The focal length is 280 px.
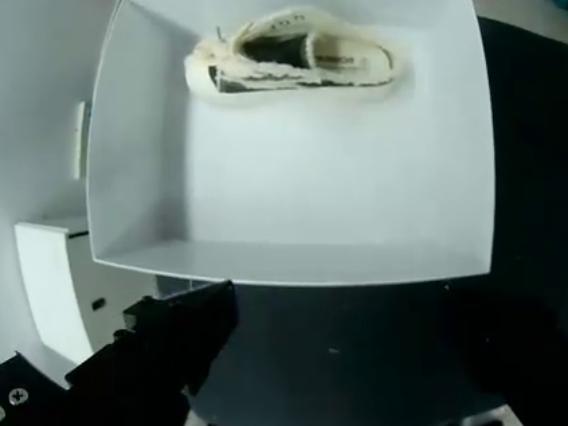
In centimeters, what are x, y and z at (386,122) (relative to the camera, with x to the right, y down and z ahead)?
(12.3, -11.0, 31.9)

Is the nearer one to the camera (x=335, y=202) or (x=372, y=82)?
(x=372, y=82)

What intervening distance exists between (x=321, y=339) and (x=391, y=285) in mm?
122

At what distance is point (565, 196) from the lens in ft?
0.895

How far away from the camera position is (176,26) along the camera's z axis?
0.302 metres

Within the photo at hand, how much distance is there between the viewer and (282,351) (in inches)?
14.77

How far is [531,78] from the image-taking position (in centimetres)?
26.7

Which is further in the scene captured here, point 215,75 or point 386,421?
point 386,421

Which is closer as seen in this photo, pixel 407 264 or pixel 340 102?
pixel 407 264

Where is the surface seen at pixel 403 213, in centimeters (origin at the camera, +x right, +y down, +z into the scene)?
(14.5, 0.1, 32.6)

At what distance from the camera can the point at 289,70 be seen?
0.240m

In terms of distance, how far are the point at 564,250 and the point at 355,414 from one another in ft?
1.426

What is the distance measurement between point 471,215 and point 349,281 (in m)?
0.127

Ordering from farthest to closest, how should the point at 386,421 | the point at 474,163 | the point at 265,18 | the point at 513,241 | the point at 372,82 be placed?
1. the point at 386,421
2. the point at 513,241
3. the point at 372,82
4. the point at 265,18
5. the point at 474,163

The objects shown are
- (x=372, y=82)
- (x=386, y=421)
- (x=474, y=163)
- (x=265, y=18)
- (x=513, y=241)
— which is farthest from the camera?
(x=386, y=421)

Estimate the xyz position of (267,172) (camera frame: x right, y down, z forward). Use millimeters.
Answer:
(-21, -50, 352)

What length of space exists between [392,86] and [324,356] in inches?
14.85

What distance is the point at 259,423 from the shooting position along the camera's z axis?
1.324 feet

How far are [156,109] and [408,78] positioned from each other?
335mm

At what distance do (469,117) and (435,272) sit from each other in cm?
14.5

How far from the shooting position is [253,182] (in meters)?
0.357

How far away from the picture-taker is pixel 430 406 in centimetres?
34.6

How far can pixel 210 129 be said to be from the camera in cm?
36.2
